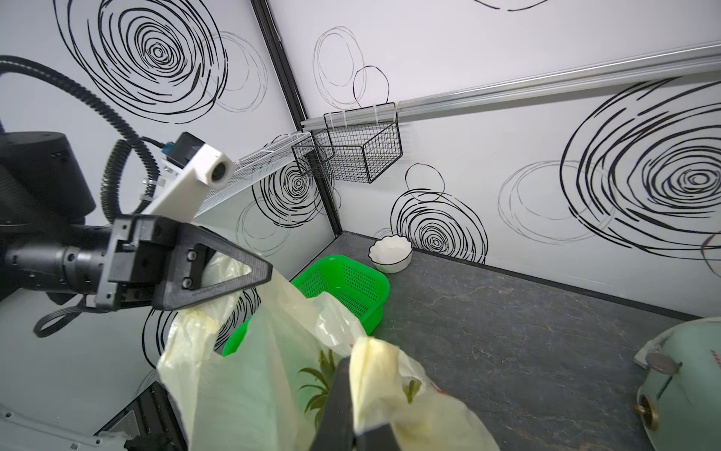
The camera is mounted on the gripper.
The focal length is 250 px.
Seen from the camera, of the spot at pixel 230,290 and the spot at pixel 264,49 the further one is the spot at pixel 264,49.
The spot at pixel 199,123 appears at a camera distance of 67.4 cm.
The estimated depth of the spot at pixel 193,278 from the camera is 21.2 cm.
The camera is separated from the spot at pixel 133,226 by 18.5 cm.
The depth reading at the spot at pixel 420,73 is 58.1 cm.
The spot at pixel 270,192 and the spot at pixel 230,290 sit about 68.4 cm from each other.
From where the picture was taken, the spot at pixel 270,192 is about 85.5 cm away.
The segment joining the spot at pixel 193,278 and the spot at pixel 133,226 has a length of 5.6 cm.
